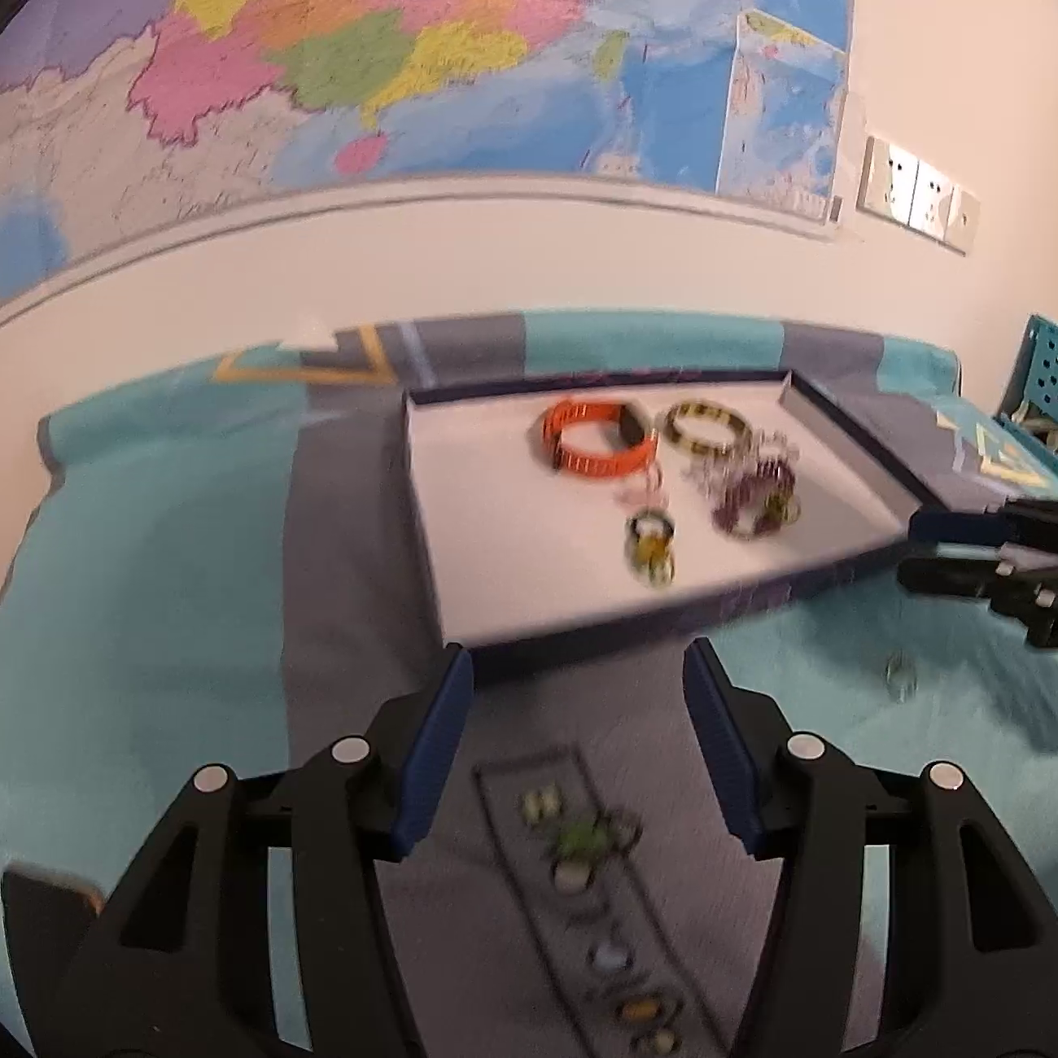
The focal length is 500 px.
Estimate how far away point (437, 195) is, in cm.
28.4
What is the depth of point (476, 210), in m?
0.301
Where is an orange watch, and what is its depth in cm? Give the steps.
Location: (636, 431)
Edges: (542, 437), (657, 442)
Span in pixels = √((657 - 542)² + (442 - 437)²) = 115 px
Real span ≈ 6.4 cm
Distance = focal length · real span / span in pixels = 500 · 6.4 / 115 = 27.8 cm
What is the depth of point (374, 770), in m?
0.071
